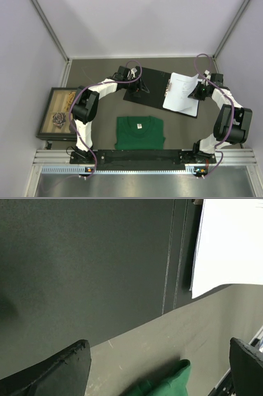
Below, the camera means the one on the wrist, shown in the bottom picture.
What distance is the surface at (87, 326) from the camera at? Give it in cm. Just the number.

20.4

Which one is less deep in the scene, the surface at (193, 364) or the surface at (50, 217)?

surface at (50, 217)

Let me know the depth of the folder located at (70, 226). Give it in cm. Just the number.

16.8

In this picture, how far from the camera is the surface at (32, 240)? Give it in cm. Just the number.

15.5

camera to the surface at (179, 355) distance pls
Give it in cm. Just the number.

33.2

